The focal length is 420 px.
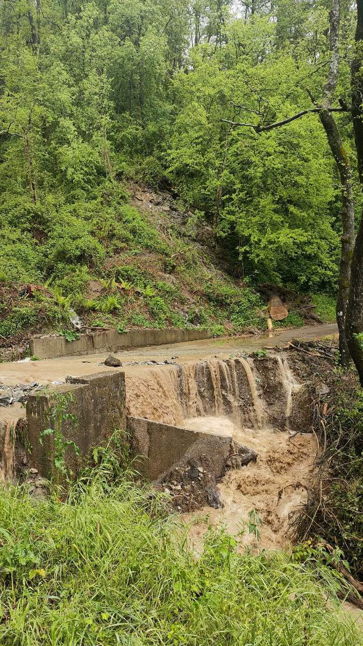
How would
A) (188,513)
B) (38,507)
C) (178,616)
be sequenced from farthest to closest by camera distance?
(188,513) → (38,507) → (178,616)

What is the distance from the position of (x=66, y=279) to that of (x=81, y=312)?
4.22 ft

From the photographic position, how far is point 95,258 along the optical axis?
14.3 metres

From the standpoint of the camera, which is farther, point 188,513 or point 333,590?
point 188,513

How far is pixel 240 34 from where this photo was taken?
19656 mm

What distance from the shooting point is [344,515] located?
5.56 m

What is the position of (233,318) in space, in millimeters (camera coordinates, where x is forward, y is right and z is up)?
(16516, 2067, 181)

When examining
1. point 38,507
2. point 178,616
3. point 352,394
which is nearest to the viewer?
point 178,616

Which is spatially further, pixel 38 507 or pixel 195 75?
pixel 195 75

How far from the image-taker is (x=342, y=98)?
7.27 meters

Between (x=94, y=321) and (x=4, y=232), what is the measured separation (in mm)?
4526

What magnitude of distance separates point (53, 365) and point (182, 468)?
13.4 ft

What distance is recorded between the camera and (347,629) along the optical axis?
10.9 feet

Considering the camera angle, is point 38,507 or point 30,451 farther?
point 30,451

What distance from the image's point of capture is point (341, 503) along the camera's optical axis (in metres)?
5.66

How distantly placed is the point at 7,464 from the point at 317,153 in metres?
15.3

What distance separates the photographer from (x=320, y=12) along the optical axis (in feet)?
30.3

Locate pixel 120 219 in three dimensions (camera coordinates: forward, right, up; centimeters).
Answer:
(1719, -253, 425)

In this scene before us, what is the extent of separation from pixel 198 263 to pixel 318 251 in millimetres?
4985

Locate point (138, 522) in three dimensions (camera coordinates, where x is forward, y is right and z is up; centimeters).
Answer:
(426, -44, -204)

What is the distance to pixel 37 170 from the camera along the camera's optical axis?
54.4 feet

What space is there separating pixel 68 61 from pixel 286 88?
979cm

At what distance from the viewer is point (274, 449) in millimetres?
8375
